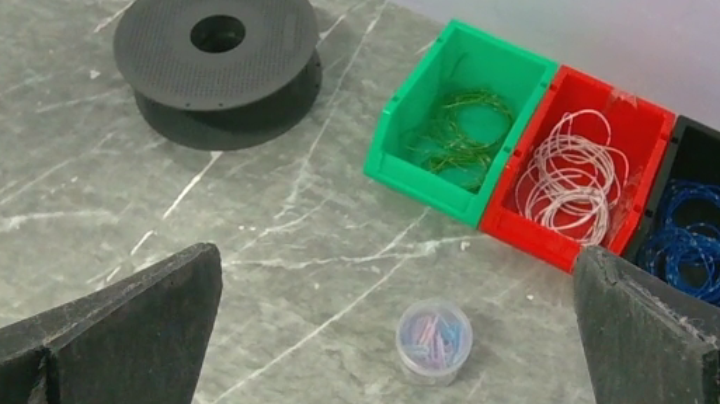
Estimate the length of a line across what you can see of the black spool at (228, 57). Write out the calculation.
True size ≈ 18.5 cm
Edge pixels: (119, 68), (315, 50)
Size in pixels = sqrt((315 - 119)^2 + (68 - 50)^2) = 197 px
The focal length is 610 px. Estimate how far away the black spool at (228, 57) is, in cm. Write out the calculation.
Distance = focal length * true size / size in pixels = 610 * 18.5 / 197 = 57.3 cm
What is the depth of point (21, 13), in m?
0.697
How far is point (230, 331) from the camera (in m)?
0.516
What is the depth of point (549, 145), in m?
0.627
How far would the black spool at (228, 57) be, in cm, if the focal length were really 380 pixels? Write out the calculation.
Distance = focal length * true size / size in pixels = 380 * 18.5 / 197 = 35.7 cm
